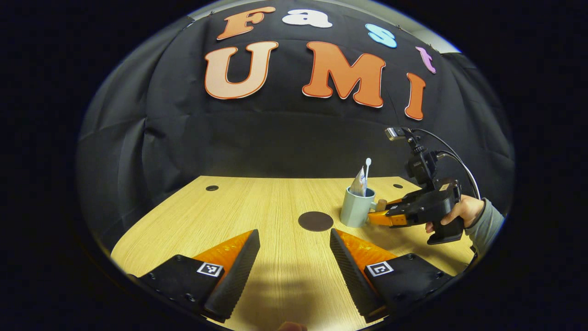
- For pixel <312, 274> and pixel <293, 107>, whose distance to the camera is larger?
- Pixel <293, 107> is deeper.
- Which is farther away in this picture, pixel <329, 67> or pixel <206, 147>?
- Pixel <206, 147> lies farther out.
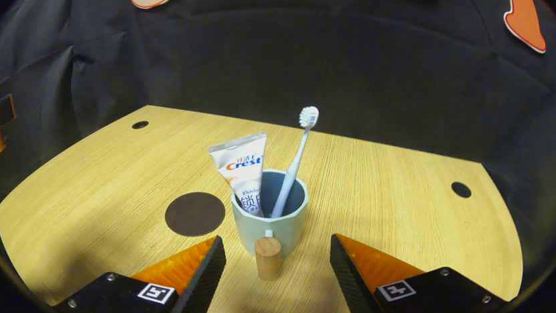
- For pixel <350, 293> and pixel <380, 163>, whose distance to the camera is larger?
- Pixel <380, 163> is deeper.
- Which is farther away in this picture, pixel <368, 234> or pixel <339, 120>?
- Pixel <339, 120> lies farther out.
